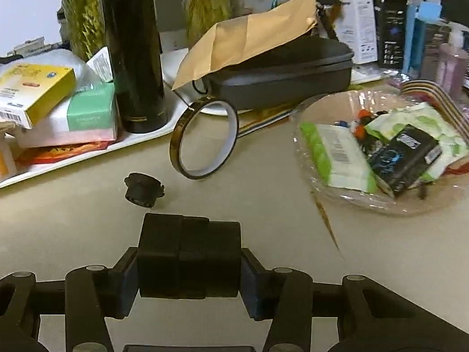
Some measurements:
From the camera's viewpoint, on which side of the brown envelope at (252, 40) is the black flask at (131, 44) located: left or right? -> Left.
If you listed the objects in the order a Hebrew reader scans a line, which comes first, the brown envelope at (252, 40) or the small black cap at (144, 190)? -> The brown envelope.
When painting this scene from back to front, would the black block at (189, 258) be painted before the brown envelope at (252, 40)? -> No.
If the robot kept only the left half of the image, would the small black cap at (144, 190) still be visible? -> Yes.
